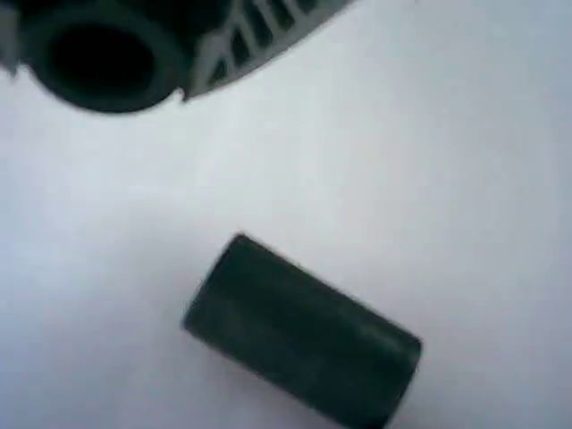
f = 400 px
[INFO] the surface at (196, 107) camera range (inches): 6
